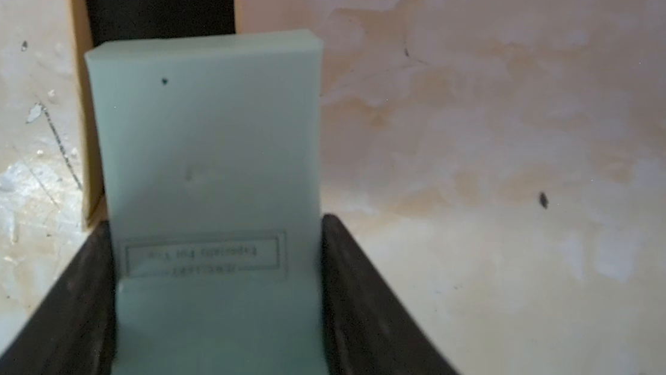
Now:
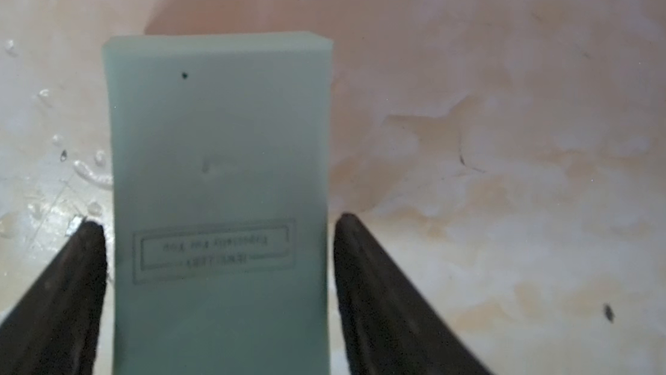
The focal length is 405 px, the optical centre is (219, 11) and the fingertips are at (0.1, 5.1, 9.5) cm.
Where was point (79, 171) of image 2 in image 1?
[40, 62]
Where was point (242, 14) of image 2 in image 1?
out of view
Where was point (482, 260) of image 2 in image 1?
[424, 149]
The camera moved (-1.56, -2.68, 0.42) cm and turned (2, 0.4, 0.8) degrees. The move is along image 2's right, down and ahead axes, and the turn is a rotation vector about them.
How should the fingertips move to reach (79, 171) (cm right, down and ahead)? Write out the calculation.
Same point in image 1: (40, 62)
Lens distortion: small
Without the rotation = (40, 62) rotated by (-2, -0.4, -0.8) degrees = (37, 79)
Disparity in y = 79 - 171 = -92 px
Pixels from centre = 79 - 11 = 68 px
Depth = (focal length * move down - pixels from centre * move ahead) / disparity = (405 * (-2.68) - 68 * 0.42) / (-92) = (-1085.4 - 28.56) / (-92) = -1113.96 / (-92) = 12.1 cm
Right of the camera ≈ -4.2 cm
Down from the camera ≈ 4.5 cm
Offset = (right, down, depth) - fingertips = (-4.2, 4.5, 12.1) - (0.1, 5.1, 9.5) = (-4.3, -0.6, 2.6) cm
Is that point where the fingertips would close? no
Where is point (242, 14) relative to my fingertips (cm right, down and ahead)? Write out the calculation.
Same point in image 1: out of view, so can't triangulate
Depth ≈ 12.7 cm
Right of the camera = (x - centre x) * depth / focal length = (242 - 219) * 12.7 / 405 = 0.7 cm
Down from the camera = (y - centre y) * depth / focal length = (14 - 11) * 12.7 / 405 = 0.1 cm
Offset = (right, down, depth) - fingertips = (0.7, 0.1, 12.7) - (0.1, 5.1, 9.5) = (0.6, -5.0, 3.2) cm
Is that point where the fingertips would close? no
